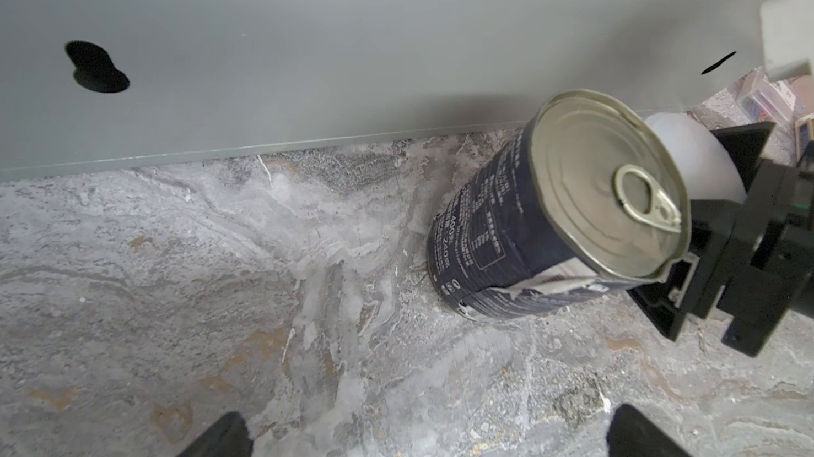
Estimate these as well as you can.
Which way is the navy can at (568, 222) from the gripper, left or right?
right
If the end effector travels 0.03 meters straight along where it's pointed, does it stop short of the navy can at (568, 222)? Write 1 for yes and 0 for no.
1
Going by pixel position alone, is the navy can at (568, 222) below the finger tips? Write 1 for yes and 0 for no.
0
